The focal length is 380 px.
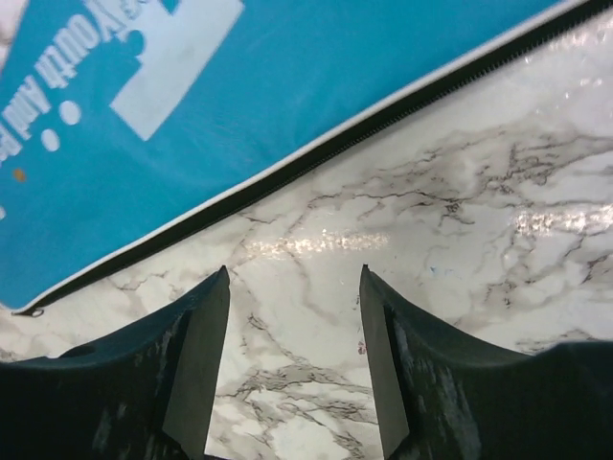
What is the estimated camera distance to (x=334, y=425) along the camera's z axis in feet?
0.80

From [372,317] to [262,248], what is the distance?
110 millimetres

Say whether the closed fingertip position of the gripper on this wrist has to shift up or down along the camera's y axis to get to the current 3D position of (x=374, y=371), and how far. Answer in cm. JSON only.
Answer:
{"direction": "down", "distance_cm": 2.6}

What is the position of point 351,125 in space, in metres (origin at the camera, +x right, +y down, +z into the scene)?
(0.018, -0.045, 0.160)

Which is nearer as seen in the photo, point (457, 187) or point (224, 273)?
point (224, 273)

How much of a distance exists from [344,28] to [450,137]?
0.215 ft

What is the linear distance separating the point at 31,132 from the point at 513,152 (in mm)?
249

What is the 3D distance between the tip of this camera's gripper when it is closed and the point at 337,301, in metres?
0.07

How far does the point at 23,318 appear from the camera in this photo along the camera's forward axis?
33.8 centimetres

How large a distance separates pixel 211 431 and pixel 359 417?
0.13 m

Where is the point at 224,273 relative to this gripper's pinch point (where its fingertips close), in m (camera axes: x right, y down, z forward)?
(-0.026, -0.004, -0.006)

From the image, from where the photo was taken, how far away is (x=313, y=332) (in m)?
0.23

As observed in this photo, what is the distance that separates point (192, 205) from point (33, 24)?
0.395 feet

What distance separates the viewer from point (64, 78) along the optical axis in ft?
0.63

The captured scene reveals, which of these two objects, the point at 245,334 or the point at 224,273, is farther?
the point at 245,334

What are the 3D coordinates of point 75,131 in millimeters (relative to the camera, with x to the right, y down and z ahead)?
(-126, -54, 200)

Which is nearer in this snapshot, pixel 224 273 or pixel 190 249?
pixel 224 273

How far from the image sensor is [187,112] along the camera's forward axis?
182 millimetres

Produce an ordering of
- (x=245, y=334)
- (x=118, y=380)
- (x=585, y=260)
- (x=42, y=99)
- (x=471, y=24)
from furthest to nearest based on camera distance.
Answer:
(x=245, y=334) → (x=42, y=99) → (x=585, y=260) → (x=471, y=24) → (x=118, y=380)

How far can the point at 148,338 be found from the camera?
84 mm

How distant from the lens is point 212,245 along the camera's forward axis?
234mm

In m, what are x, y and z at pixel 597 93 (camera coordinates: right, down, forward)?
(0.112, -0.054, 0.144)

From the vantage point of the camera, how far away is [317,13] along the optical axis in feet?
0.49

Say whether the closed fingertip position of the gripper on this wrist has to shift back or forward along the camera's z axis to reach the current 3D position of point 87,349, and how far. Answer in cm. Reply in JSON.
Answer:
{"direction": "back", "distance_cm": 7.1}

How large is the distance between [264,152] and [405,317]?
11.0 cm

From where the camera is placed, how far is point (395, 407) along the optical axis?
93 mm

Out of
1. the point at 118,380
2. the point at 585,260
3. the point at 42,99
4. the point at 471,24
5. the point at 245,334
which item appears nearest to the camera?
the point at 118,380
